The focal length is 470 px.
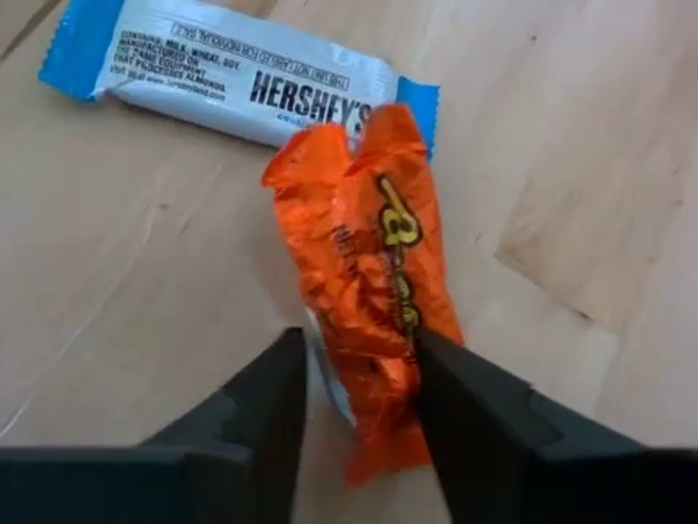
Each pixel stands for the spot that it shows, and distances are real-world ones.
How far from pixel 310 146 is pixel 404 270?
0.032 m

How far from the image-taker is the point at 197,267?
0.360 ft

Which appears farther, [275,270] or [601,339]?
[601,339]

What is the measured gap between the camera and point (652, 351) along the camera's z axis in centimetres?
13.9

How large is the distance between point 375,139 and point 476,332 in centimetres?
5.7

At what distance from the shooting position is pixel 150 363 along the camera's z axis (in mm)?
102

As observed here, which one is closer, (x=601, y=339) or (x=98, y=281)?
(x=98, y=281)

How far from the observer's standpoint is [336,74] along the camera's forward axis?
0.396 ft

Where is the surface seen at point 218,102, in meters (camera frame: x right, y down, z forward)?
(-0.031, -0.038, 0.111)

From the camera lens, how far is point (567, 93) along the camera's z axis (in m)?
0.152

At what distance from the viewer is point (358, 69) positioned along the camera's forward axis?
12.3 centimetres

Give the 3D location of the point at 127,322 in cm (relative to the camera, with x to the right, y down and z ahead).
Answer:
(-5.0, 1.4, 10.3)

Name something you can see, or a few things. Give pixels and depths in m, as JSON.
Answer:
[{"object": "blue-and-white bar", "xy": [229, 88], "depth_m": 0.112}, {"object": "orange-wrapped candy", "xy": [372, 277], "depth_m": 0.095}]

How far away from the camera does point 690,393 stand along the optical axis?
140 mm

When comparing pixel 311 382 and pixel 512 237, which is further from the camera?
pixel 512 237

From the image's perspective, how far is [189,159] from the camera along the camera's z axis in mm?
114

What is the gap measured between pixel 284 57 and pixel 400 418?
9.0cm

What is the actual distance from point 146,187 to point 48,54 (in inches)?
1.41
